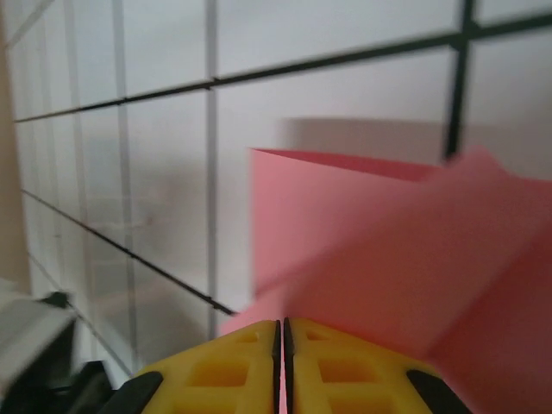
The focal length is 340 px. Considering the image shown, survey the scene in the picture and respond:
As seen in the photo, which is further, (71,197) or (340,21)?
(71,197)

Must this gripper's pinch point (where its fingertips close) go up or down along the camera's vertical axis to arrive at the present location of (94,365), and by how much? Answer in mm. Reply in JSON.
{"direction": "down", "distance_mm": 50}

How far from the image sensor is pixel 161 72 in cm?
17.6

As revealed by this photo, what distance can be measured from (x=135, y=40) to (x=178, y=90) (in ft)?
0.189

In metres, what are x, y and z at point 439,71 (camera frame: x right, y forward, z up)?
(0.039, 0.081, 0.033)

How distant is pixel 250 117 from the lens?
13.1cm

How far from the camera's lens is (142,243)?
0.215 meters

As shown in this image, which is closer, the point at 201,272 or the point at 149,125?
the point at 201,272

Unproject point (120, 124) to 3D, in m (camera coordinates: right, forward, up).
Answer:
(-0.101, 0.220, 0.056)

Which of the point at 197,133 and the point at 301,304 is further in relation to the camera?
the point at 197,133

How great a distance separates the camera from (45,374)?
0.412 feet

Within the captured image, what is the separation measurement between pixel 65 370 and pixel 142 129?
12.9 cm

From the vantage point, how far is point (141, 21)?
0.186 meters

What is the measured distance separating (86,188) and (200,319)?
0.183 meters

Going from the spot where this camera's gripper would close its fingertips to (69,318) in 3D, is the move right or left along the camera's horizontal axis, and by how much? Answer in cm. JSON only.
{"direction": "left", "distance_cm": 8.0}

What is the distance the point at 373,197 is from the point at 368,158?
1.14 inches

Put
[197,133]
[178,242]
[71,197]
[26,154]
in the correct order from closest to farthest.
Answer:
[197,133], [178,242], [71,197], [26,154]

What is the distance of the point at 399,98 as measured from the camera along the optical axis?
3.49 inches

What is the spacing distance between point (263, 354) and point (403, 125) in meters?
0.066

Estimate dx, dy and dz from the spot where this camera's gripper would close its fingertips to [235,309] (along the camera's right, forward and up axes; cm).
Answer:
(-2.0, 5.8, -0.9)

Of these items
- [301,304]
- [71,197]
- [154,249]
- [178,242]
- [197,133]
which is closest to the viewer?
[301,304]

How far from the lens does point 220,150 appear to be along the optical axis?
146 mm

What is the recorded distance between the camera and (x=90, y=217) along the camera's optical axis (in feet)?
0.945

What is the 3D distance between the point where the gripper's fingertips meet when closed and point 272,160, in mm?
48

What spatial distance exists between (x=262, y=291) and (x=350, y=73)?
69 mm

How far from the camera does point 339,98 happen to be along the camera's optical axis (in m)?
0.101

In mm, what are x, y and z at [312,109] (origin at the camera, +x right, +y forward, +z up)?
(12, 109, 32)
